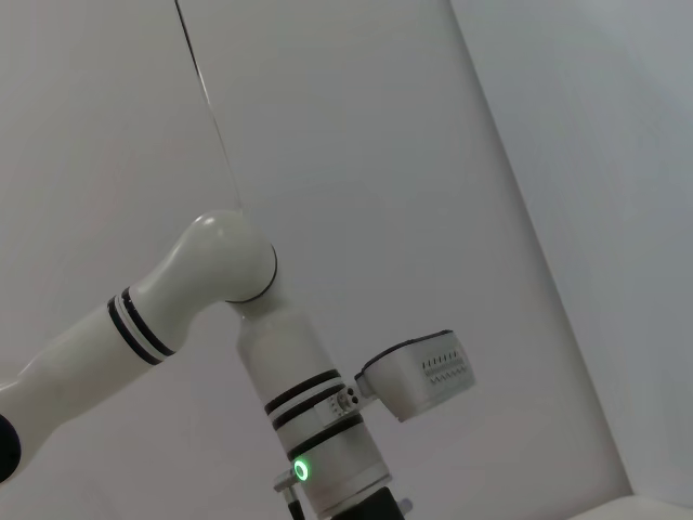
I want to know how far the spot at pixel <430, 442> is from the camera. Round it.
0.87m

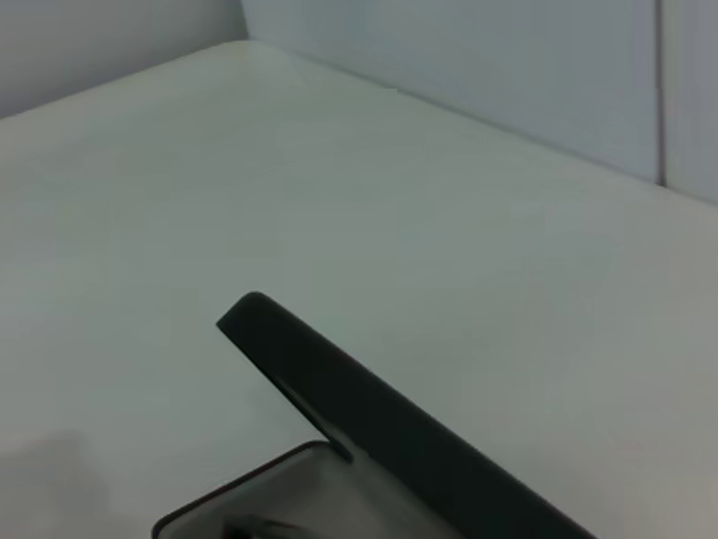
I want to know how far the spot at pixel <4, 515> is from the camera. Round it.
0.35m

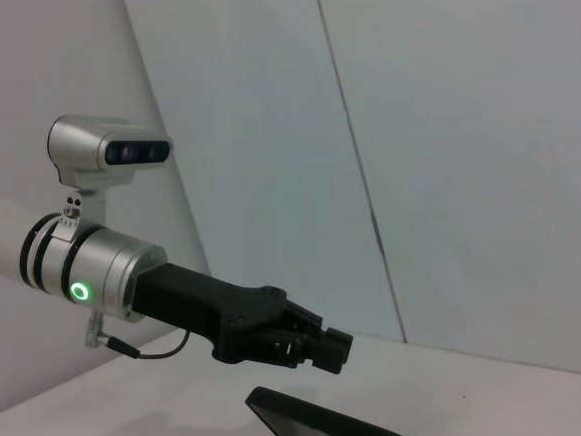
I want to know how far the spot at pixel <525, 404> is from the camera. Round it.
0.52m

